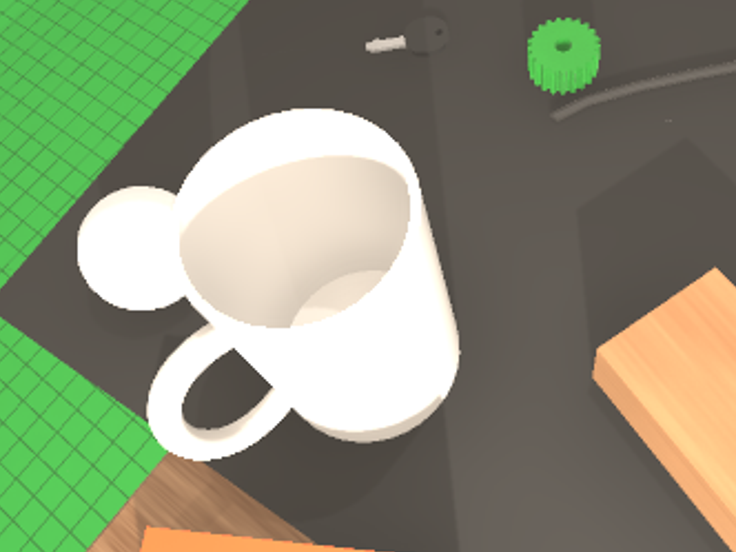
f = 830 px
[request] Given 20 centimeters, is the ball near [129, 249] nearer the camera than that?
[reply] No
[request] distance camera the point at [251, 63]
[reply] 41.3 centimeters
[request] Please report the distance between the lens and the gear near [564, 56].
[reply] 36.1 centimeters
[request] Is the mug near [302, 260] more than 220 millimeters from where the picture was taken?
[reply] Yes
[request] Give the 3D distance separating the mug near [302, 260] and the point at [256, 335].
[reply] 10.4 centimeters
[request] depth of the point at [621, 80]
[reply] 36.8 centimeters
